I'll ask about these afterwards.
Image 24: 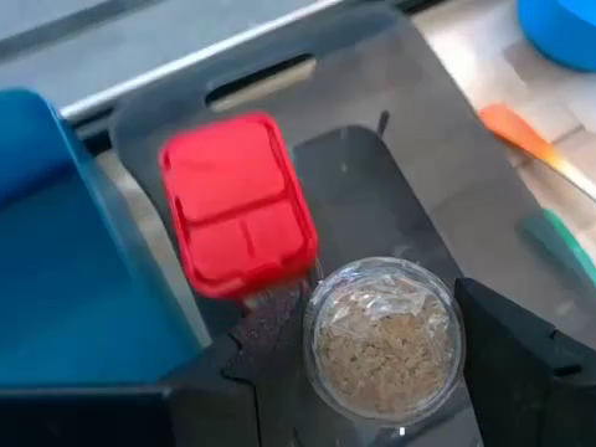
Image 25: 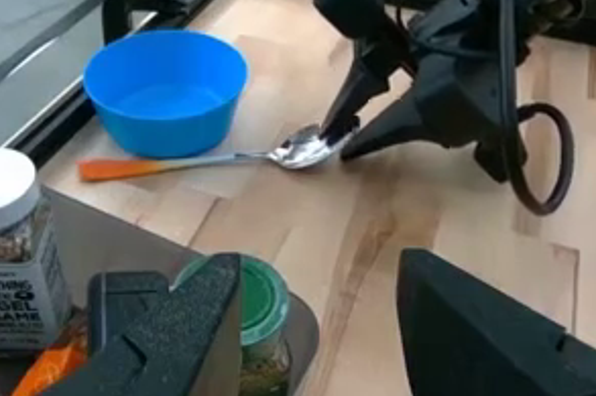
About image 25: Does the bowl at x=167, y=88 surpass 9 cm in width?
yes
